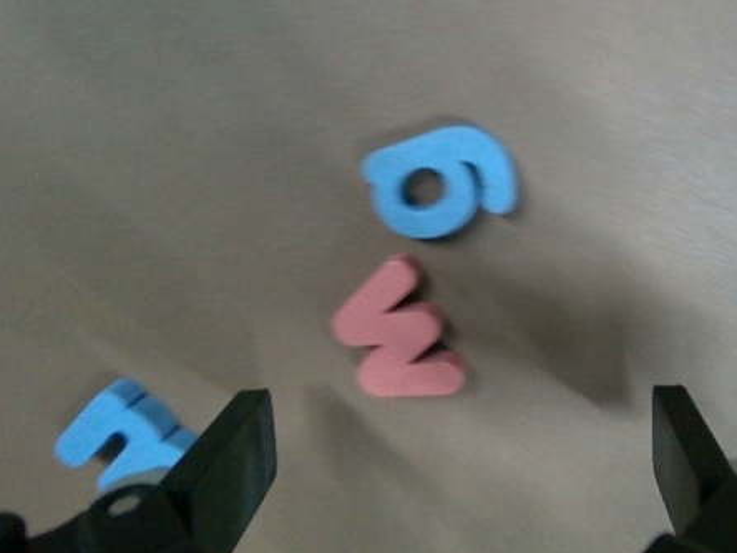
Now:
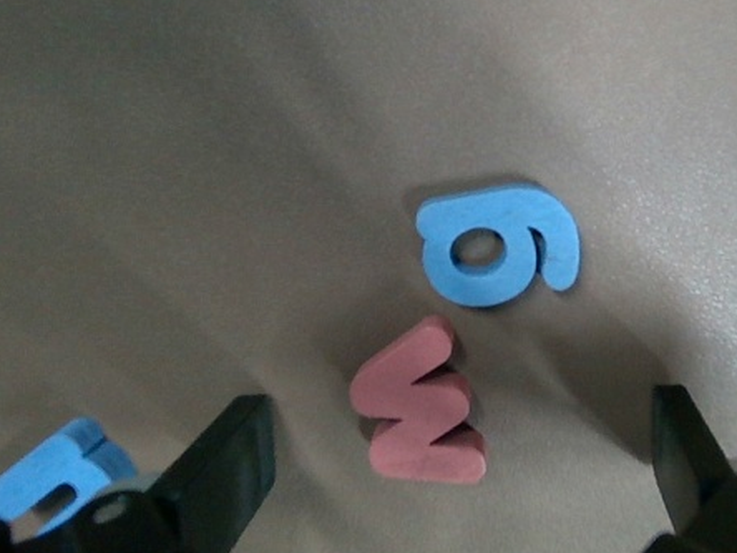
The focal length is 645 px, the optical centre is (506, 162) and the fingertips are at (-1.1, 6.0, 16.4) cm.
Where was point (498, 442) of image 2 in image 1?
[473, 356]
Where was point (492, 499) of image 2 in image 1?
[476, 406]
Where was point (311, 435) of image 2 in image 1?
[311, 369]
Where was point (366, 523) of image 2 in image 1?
[367, 441]
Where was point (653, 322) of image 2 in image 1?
[601, 243]
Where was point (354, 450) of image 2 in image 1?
[346, 376]
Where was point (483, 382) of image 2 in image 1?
[449, 303]
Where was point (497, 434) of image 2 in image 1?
[471, 349]
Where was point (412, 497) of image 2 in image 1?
[403, 412]
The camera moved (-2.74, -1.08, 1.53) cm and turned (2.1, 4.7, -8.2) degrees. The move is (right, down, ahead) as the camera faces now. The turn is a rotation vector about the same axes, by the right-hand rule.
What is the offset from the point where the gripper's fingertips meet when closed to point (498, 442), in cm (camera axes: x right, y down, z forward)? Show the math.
Same point in image 1: (473, 356)
Lens distortion: small
Corrected for the turn = (473, 356) rotated by (-2.1, -4.7, 8.2) degrees = (389, 373)
Disparity in x = 389 - 498 = -109 px
Pixels from centre = 389 - 506 = -117 px
Depth = (focal length × move right - pixels from centre × move ahead) / disparity = (645 × (-2.74) - (-117) × 1.53) / (-109) = (-1767.3 - (-179.01)) / (-109) = -1588.29 / (-109) = 14.6 cm
Right of the camera = (x - centre x) × depth / focal length = (498 - 506) × 14.6 / 645 = -0.2 cm
Down from the camera = (y - centre y) × depth / focal length = (442 - 162) × 14.6 / 645 = 6.3 cm
Offset = (right, down, depth) - fingertips = (-0.2, 6.3, 14.6) - (-1.1, 6.0, 16.4) = (0.9, 0.3, -1.8) cm
Is that point where the fingertips would close? yes
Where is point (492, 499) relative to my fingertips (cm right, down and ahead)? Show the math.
Same point in image 1: (476, 406)
Lens distortion: small
Corrected for the turn = (476, 406) rotated by (-2.1, -4.7, 8.2) degrees = (385, 425)
Disparity in x = 385 - 492 = -107 px
Pixels from centre = 385 - 506 = -121 px
Depth = (focal length × move right - pixels from centre × move ahead) / disparity = (645 × (-2.74) - (-121) × 1.53) / (-107) = (-1767.3 - (-185.13)) / (-107) = -1582.17 / (-107) = 14.8 cm
Right of the camera = (x - centre x) × depth / focal length = (492 - 506) × 14.8 / 645 = -0.3 cm
Down from the camera = (y - centre y) × depth / focal length = (499 - 162) × 14.8 / 645 = 7.7 cm
Offset = (right, down, depth) - fingertips = (-0.3, 7.7, 14.8) - (-1.1, 6.0, 16.4) = (0.8, 1.7, -1.6) cm
Is that point where the fingertips would close? maybe
